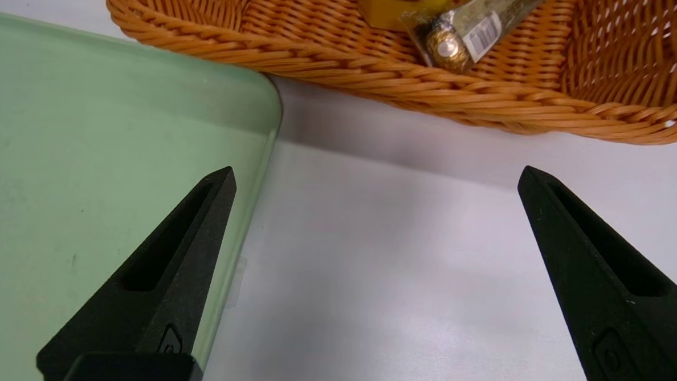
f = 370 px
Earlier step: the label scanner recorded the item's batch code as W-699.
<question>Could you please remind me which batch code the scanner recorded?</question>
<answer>The recorded batch code was W-699.</answer>
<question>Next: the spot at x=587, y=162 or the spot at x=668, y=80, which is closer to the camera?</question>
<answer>spot at x=668, y=80</answer>
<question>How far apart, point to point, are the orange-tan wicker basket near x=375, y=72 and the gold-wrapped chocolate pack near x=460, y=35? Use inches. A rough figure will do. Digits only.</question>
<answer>3</answer>
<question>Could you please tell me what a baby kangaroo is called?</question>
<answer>A baby kangaroo is called a joey.</answer>
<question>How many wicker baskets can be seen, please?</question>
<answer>One wicker basket</answer>
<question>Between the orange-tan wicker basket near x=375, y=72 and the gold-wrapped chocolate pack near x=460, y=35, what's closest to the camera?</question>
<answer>orange-tan wicker basket</answer>
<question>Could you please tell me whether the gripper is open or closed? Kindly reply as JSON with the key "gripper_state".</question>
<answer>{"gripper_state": "open"}</answer>
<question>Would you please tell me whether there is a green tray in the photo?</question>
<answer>Yes, there is.</answer>
